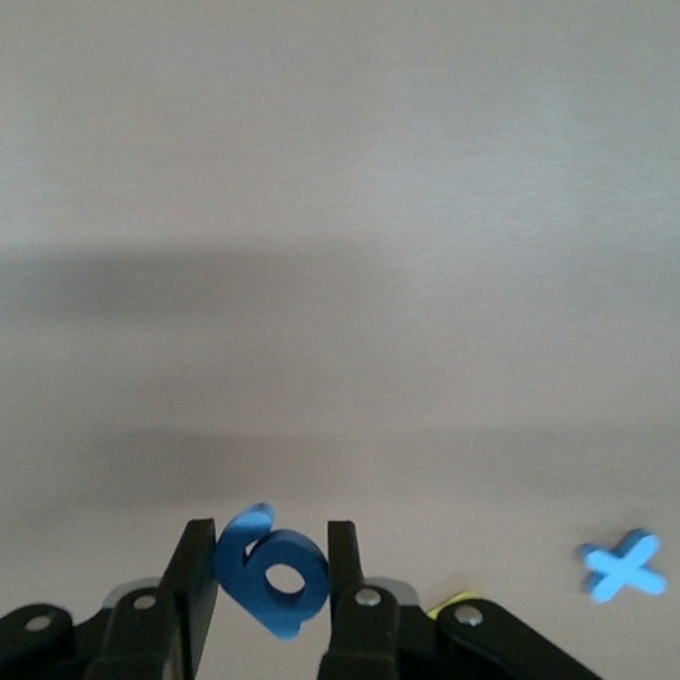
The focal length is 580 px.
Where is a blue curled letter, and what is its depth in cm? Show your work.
Location: (280, 611)
Edge pixels: (225, 528), (318, 610)
Size in the image = sqrt((318 - 225)^2 + (610 - 528)^2) = 124 px
Actual size: about 3.1 cm
Depth = focal length * actual size / size in the image = 580 * 3.1 / 124 = 14.5 cm
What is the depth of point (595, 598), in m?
0.258
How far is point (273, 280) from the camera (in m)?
0.241
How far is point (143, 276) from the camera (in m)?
0.243
